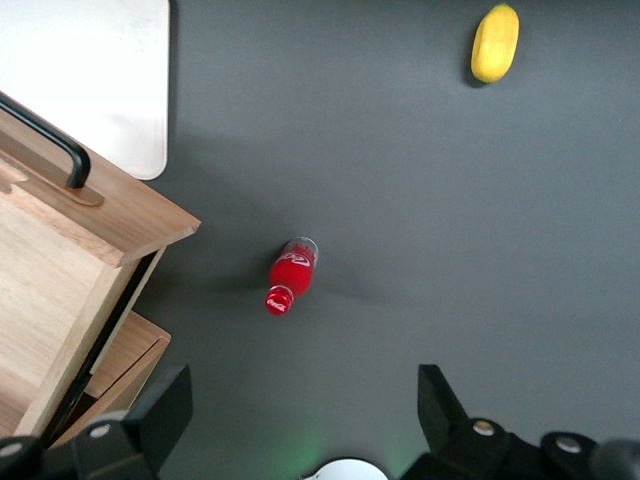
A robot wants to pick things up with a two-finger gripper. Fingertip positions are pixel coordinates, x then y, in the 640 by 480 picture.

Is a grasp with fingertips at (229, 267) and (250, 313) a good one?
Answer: No

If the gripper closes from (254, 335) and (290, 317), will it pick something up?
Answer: No

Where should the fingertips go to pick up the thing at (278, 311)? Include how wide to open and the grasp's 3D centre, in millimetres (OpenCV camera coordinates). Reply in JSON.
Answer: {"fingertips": [[262, 285], [302, 301]], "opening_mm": 50, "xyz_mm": [-49, 61, 442]}

